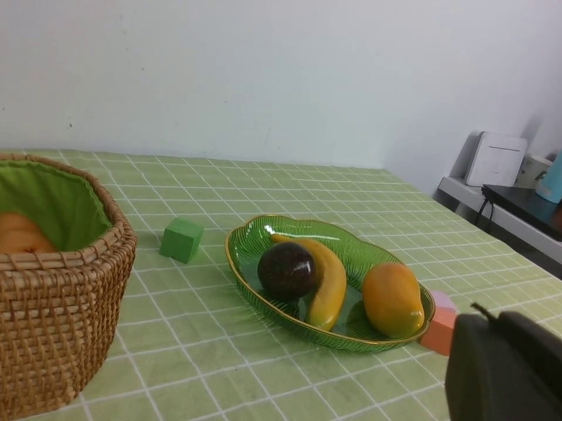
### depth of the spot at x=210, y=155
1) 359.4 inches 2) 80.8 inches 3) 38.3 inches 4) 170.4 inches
3

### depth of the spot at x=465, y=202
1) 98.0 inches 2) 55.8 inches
2

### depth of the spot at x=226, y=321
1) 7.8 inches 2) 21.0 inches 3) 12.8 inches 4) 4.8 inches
2

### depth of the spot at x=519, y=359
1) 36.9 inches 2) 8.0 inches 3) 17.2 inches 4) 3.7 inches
4

